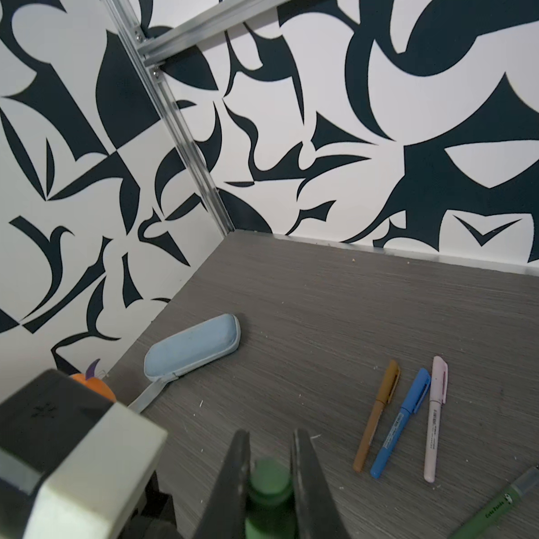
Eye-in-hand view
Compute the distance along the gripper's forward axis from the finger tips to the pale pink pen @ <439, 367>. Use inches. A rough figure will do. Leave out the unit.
9
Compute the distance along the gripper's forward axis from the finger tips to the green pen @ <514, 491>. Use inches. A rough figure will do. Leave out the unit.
4
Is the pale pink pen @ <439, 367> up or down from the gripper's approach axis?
down
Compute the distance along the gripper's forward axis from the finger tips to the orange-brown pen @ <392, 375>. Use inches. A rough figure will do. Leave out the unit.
10
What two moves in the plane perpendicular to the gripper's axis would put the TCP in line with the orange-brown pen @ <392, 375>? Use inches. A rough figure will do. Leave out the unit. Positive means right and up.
[6, -8]
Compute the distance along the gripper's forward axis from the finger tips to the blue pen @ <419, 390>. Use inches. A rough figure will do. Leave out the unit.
9
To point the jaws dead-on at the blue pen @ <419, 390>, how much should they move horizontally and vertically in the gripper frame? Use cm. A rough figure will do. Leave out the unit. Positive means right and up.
[18, -20]
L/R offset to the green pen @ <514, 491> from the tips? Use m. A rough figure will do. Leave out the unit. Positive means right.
0.23
